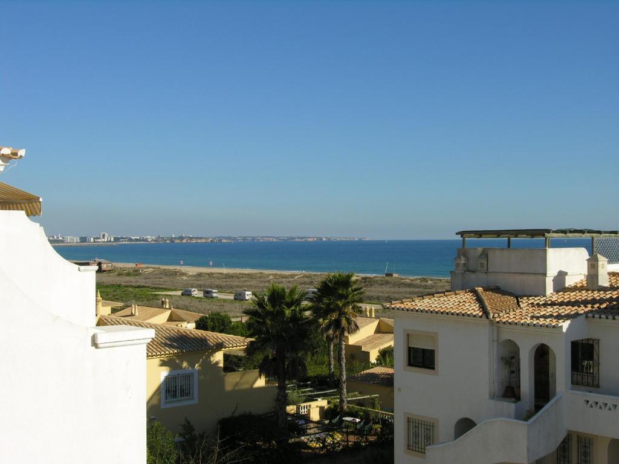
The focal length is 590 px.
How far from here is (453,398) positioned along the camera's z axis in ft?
56.2

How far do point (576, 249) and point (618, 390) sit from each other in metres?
5.11

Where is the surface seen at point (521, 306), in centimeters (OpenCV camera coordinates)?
(622, 219, 1728)

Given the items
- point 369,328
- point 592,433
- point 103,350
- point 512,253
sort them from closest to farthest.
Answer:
1. point 103,350
2. point 592,433
3. point 512,253
4. point 369,328

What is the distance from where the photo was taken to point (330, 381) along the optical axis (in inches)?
1211

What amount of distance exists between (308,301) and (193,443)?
1002 centimetres

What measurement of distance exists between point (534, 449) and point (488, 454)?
1.21 m

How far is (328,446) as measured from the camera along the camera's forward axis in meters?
21.2

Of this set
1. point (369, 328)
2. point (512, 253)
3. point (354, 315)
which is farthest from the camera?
point (369, 328)

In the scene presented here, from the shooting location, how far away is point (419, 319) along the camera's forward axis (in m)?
17.9

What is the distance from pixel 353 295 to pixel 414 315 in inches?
410

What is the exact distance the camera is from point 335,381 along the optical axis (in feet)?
106

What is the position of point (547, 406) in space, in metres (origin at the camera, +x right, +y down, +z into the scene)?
(6.01, 4.40, 14.89)

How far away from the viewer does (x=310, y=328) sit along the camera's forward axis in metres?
23.4

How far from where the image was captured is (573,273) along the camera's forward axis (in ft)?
61.9

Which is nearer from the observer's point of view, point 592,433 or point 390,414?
point 592,433

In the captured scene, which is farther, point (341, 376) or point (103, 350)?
point (341, 376)

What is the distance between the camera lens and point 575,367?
16.1 meters

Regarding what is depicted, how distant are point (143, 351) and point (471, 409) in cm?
1259

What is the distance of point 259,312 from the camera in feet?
76.2

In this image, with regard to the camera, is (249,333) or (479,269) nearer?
(479,269)

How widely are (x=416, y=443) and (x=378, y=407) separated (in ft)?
31.2

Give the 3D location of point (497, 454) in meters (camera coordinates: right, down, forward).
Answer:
(4.78, 5.67, 15.04)
